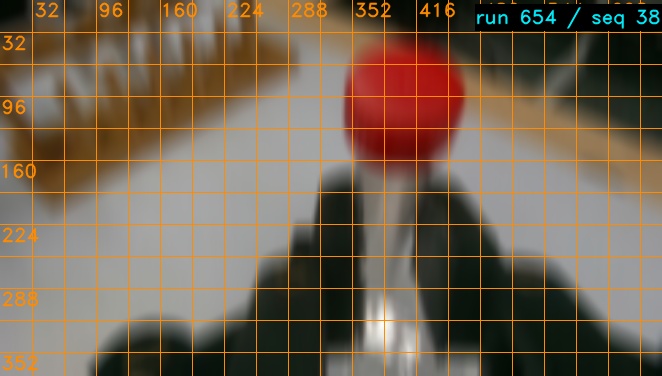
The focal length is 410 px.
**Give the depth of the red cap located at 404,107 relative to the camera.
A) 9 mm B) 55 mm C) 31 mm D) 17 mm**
B

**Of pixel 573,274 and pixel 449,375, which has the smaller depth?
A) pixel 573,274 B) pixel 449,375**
B

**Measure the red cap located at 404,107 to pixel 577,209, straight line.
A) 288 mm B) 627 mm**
A

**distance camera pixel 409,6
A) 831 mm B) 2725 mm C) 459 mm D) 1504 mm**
D

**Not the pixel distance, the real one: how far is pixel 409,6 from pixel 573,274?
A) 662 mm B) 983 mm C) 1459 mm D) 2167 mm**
C

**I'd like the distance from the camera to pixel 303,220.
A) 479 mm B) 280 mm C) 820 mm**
B

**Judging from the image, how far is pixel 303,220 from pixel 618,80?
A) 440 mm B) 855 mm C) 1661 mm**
C

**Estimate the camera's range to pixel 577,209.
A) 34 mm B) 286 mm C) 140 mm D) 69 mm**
B

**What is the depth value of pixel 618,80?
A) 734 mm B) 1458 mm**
B

